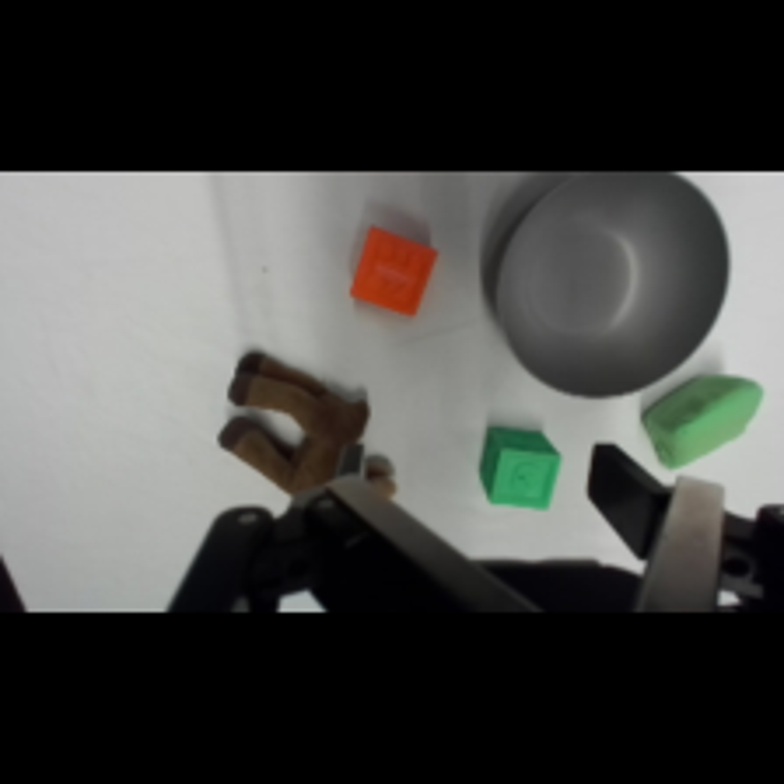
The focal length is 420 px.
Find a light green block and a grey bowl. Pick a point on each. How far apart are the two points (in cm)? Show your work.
Light green block: at (705, 418), depth ≈ 35.9 cm
Grey bowl: at (603, 281), depth ≈ 37.8 cm
Difference in the image plane ≈ 14.3 cm
Depth difference = 37.8 − 35.9 = 1.9 cm
Straight-line distance = √(difference in the image plane² + depth difference²) = √(14.3² + 1.9²) = 14.4 cm
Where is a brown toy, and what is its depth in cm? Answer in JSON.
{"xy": [295, 418], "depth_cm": 36.9}
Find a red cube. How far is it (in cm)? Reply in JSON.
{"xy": [393, 267], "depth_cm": 33.2}
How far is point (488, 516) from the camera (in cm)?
45.7
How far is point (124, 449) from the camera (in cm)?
43.3
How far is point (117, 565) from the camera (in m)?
0.476
